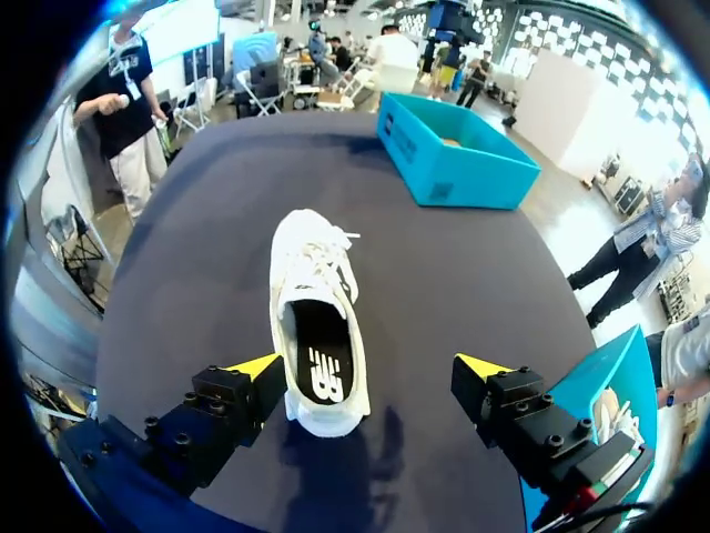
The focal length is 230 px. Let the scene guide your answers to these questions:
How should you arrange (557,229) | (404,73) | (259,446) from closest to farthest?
(259,446)
(404,73)
(557,229)

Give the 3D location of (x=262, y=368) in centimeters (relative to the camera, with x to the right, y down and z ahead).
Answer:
(-4.9, 4.3, 9.3)

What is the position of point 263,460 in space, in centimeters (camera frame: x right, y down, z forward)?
(-12.0, 20.9, 17.8)

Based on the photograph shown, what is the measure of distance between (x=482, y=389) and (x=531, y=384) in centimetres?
2.1

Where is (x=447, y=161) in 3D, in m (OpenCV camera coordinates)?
(0.134, -0.194, 0.358)

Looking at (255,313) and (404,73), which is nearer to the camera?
(255,313)

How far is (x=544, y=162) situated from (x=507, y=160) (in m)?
4.934

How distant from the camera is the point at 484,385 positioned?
2.97 inches

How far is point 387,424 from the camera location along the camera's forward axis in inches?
8.95

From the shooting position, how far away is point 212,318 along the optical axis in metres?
0.260

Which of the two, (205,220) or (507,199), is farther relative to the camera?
(507,199)

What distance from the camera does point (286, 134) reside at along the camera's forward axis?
56.1 centimetres

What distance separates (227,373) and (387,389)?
216 millimetres

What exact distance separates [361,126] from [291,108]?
2854 millimetres

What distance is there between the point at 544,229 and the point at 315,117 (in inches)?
94.88

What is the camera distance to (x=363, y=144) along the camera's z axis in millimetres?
567

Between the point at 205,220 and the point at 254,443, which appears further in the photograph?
the point at 205,220

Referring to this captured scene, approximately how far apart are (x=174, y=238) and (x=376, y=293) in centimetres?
38.3

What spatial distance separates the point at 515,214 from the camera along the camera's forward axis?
0.504 m

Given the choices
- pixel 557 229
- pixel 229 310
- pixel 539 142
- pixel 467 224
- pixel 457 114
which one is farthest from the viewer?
pixel 539 142

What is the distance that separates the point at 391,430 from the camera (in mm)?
224

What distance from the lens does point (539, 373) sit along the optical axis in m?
0.280

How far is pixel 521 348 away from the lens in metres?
0.303
